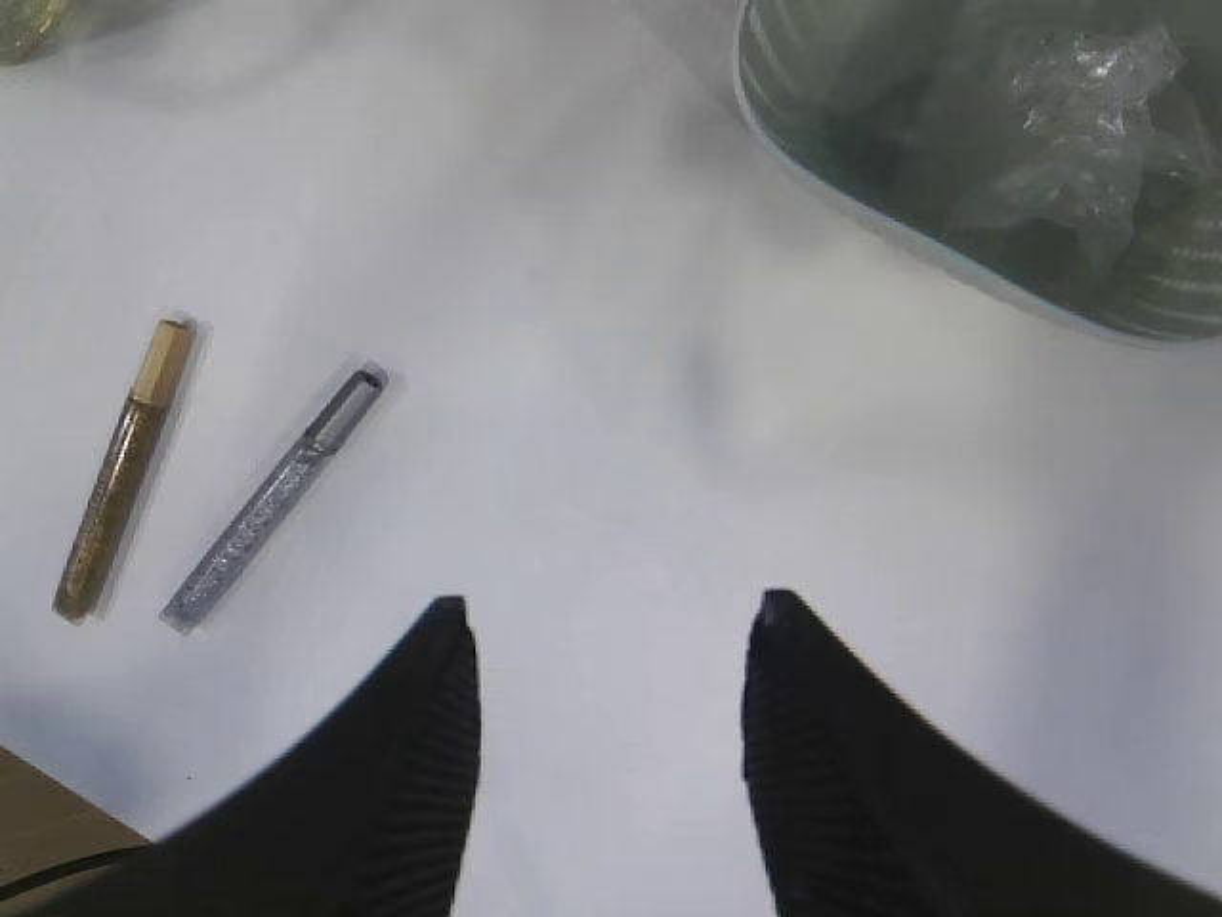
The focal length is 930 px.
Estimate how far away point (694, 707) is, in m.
0.336
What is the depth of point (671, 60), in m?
0.328
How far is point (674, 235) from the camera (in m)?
0.330
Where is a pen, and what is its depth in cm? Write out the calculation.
Pixel: (302, 463)
Endpoints: (174, 626), (376, 369)
Size in pixels = √((376 - 174)² + (626 - 369)²) = 327 px
Real size ≈ 13.2 cm
Distance from the camera = focal length × real size / size in pixels = 930 × 13.2 / 327 = 37.5 cm
